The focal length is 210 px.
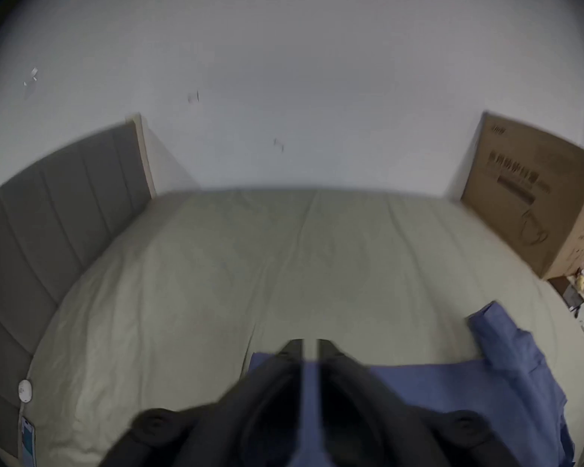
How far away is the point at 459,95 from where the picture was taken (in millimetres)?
597

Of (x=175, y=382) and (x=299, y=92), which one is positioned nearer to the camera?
(x=175, y=382)

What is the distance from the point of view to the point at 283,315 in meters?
0.344

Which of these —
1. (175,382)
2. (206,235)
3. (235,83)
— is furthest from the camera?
(235,83)

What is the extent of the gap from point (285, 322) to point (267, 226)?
31.3cm

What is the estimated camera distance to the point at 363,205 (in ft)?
2.348

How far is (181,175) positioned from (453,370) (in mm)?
1063

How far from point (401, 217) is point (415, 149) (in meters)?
0.361

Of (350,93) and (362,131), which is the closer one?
(350,93)

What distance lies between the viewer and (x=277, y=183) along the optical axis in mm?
869

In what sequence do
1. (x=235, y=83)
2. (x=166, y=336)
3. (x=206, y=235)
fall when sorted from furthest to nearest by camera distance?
(x=235, y=83), (x=206, y=235), (x=166, y=336)

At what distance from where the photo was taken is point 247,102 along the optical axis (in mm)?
691

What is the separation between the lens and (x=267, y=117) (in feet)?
2.378

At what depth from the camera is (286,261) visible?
46.5 cm

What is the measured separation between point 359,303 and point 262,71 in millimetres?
798

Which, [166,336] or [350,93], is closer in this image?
[166,336]

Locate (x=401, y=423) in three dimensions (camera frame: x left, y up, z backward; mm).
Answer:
(-30, -54, -38)

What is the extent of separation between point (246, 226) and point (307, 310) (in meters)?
0.324

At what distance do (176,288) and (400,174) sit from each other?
91.0 centimetres

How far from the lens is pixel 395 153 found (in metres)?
0.779

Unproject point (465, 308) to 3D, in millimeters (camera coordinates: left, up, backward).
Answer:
(-361, -152, -326)

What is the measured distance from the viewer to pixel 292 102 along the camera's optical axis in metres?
0.694

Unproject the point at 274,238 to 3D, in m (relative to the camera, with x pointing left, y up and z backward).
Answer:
(0.043, -0.013, -0.540)
